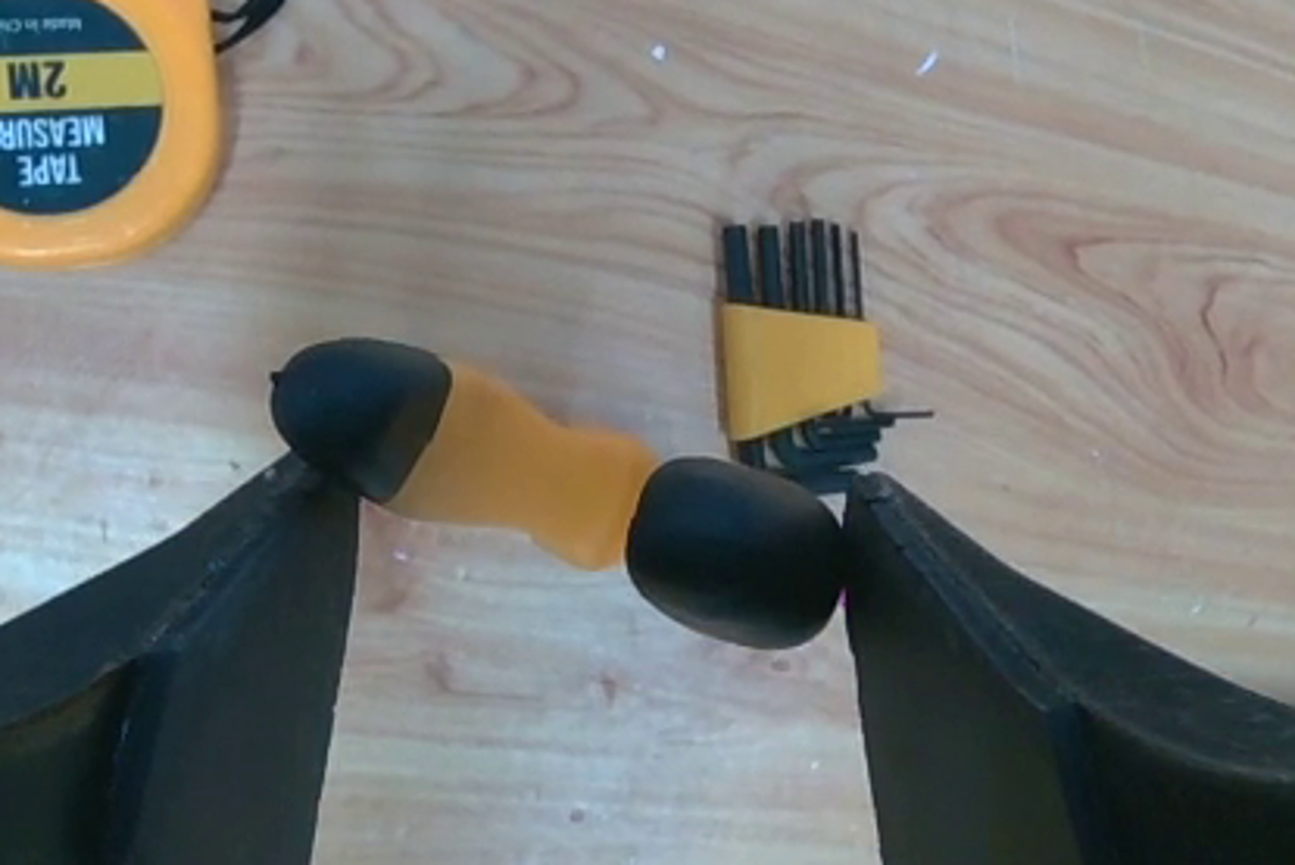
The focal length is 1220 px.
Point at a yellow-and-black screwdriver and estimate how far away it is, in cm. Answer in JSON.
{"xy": [725, 541], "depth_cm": 13.7}
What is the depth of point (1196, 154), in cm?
29.8
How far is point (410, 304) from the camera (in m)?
0.251
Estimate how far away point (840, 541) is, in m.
0.142
